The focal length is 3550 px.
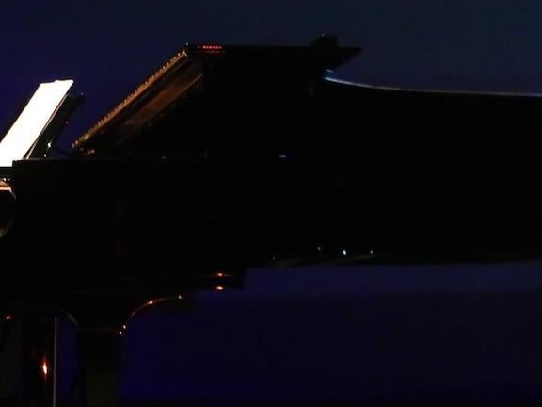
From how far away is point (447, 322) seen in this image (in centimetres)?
1417

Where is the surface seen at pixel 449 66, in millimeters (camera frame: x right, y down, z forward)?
(701, -538, 13952)

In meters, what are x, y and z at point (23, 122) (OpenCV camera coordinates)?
(-0.64, -0.21, 9.16)

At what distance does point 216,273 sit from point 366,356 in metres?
6.06

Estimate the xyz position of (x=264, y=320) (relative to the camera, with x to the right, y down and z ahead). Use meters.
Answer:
(-0.02, 0.47, 14.28)

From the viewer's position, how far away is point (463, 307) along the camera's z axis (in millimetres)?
14154

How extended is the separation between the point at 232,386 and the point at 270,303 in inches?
14.5

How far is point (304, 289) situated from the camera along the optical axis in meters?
14.2

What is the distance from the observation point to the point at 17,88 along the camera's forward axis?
46.5 feet

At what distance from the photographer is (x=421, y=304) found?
14187mm

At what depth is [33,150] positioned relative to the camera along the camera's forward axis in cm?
868

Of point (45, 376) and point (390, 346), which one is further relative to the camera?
point (390, 346)

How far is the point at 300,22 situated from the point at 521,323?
148 centimetres

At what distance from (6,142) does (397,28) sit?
4993 millimetres

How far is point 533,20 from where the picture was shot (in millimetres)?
13943

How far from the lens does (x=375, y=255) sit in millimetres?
8531

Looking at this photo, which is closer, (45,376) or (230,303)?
(45,376)

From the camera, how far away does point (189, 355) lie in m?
14.4

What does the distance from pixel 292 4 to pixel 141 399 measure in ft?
5.64

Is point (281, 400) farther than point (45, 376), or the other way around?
point (281, 400)

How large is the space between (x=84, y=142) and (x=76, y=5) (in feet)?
17.1
